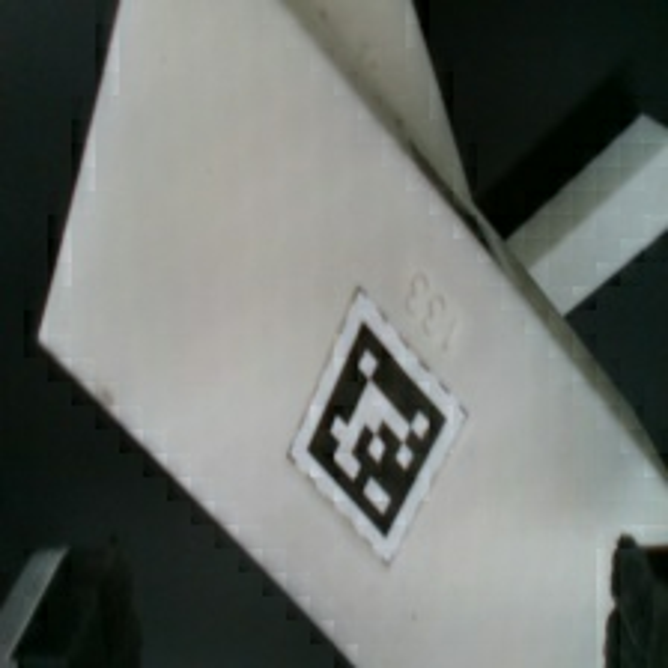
Can you tell me which is farther away, the spot at pixel (37, 281) or the spot at pixel (317, 165)?
(A) the spot at pixel (317, 165)
(B) the spot at pixel (37, 281)
B
camera to the spot at pixel (347, 93) distance pls
(A) 37 mm
(B) 17 mm
(C) 79 mm
C
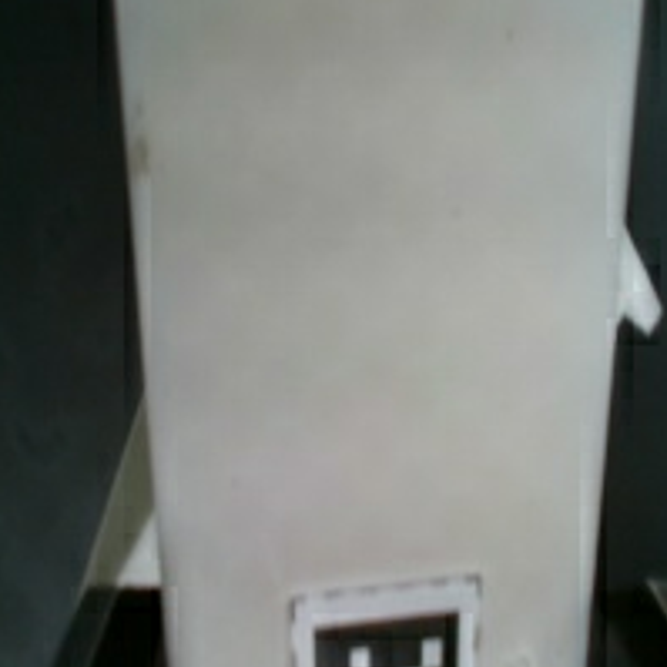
camera to the spot at pixel (108, 480) distance pls
(A) 156 mm
(B) 243 mm
(C) 101 mm
B
